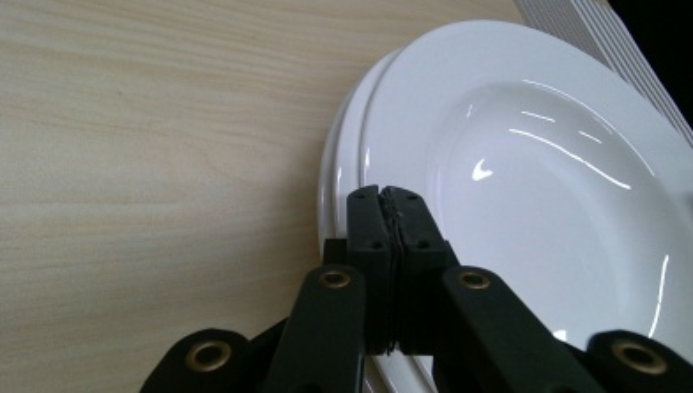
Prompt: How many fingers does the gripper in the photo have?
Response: The gripper has two fingers.

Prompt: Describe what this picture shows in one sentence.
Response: A black robotic gripper is positioned over the edge of a stack of glossy white plates on a light wood-grain surface.

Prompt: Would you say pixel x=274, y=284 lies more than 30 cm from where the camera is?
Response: No.

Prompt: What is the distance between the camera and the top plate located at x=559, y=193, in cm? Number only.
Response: 20.6

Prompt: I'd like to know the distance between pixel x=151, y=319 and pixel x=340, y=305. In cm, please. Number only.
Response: 8.1

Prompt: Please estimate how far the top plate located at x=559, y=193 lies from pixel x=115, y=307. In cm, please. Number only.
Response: 20.9

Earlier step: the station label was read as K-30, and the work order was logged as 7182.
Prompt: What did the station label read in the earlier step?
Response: The station label read K-30.

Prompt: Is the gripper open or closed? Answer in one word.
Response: Closed

